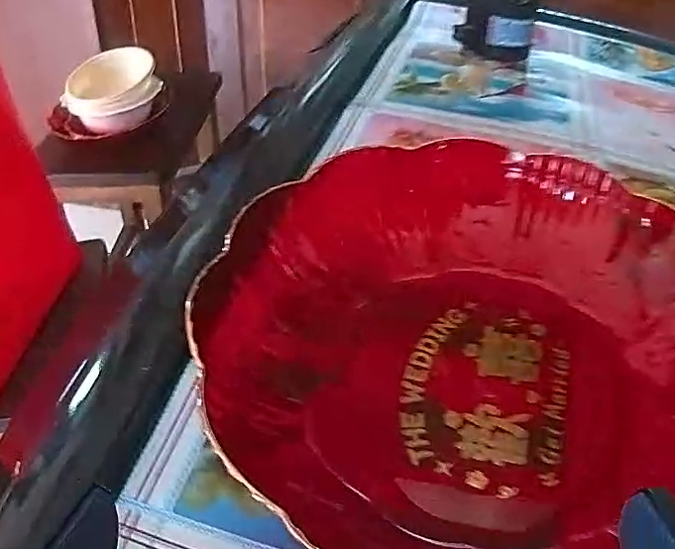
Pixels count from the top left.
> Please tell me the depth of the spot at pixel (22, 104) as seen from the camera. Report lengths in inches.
54.2 in
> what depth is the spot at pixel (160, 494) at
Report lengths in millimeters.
187 mm
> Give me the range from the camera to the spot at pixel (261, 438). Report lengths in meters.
0.197 m
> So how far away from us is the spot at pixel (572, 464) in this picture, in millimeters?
194 mm
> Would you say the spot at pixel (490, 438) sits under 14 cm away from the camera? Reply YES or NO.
NO
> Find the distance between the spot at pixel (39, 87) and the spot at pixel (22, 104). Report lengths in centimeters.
8.2 cm
